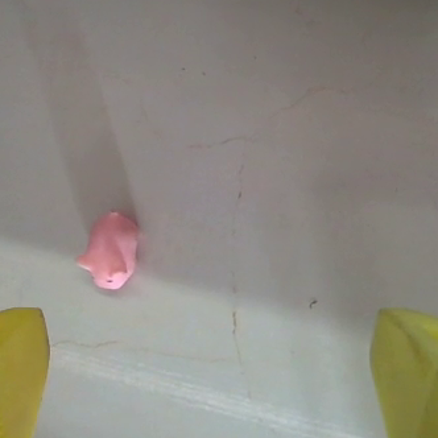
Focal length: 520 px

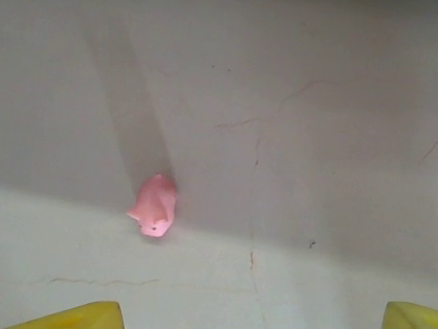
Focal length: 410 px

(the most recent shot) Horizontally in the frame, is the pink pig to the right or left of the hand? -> left
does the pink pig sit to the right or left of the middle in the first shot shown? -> left
